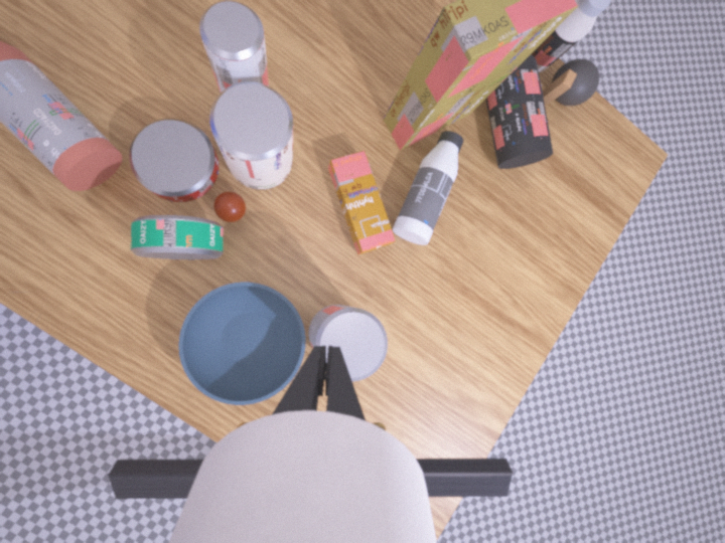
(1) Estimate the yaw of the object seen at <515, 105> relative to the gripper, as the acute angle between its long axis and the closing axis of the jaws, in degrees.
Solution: 80
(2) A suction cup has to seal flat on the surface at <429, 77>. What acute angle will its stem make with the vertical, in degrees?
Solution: 90
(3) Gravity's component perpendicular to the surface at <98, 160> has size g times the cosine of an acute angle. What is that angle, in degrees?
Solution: 90
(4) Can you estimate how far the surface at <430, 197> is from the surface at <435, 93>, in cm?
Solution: 12
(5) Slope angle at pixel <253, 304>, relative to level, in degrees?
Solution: 34
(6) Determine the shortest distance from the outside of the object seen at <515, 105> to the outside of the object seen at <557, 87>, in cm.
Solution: 1
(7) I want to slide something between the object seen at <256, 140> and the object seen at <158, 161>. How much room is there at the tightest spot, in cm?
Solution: 1
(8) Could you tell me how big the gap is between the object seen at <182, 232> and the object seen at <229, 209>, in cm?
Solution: 1
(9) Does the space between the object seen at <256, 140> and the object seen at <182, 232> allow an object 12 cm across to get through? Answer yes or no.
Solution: no
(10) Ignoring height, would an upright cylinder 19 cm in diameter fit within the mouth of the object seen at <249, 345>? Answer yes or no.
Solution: no
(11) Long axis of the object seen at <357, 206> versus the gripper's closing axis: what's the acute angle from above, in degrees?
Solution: 70
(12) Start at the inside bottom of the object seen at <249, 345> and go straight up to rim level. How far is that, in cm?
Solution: 4
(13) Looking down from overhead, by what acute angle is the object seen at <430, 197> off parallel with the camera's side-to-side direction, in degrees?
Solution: 66
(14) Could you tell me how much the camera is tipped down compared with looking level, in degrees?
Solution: 79
